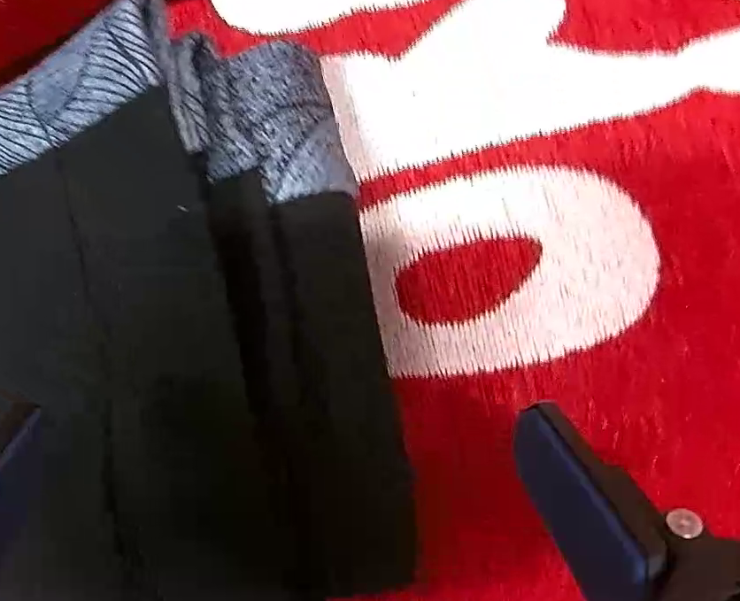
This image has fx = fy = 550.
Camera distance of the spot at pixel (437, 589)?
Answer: Roughly 156 mm.
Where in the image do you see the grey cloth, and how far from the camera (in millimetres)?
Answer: (260, 125), 144 mm
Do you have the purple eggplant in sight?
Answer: No.
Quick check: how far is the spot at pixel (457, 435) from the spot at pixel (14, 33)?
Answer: Roughly 237 mm.
